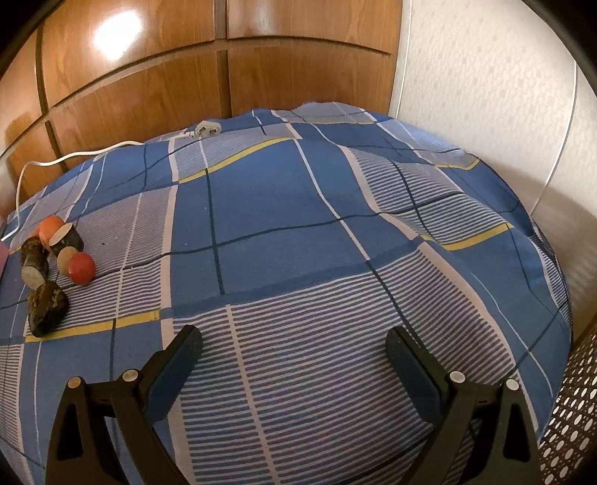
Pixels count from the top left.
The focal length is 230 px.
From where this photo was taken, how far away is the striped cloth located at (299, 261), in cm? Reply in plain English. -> The picture puts the striped cloth located at (299, 261) at a depth of 14.1 cm.
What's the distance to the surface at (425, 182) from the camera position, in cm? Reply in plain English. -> The range from the camera to the surface at (425, 182) is 17.0 cm.
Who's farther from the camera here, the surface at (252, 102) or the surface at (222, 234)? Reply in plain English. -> Of the surface at (252, 102) and the surface at (222, 234), the one with the larger depth is the surface at (252, 102).
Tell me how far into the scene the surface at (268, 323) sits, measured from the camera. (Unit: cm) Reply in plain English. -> In this image, the depth of the surface at (268, 323) is roughly 11.3 cm.
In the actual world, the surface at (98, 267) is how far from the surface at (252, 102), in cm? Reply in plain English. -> In the real scene, the surface at (98, 267) and the surface at (252, 102) are separated by 38.0 cm, point to point.
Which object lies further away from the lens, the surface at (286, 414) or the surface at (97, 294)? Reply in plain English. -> Given the surface at (286, 414) and the surface at (97, 294), the farther one from the lens is the surface at (97, 294).
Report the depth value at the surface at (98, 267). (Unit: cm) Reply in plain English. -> The distance between the lens and the surface at (98, 267) is 13.3 cm.
